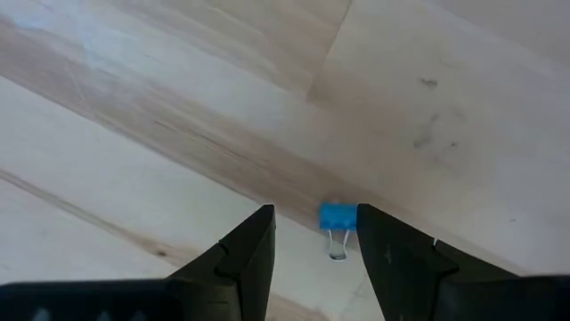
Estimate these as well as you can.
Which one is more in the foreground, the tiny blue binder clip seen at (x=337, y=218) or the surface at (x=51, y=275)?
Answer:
I'd say the tiny blue binder clip seen at (x=337, y=218).
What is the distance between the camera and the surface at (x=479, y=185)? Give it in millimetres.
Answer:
Around 110 millimetres.
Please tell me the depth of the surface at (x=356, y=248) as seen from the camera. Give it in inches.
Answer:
Close to 4.8 inches.
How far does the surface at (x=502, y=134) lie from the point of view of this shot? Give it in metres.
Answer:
It's about 0.104 metres away.
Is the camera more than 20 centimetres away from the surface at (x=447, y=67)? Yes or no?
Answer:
No
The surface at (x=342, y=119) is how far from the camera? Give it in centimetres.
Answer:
It's 11.0 centimetres away.
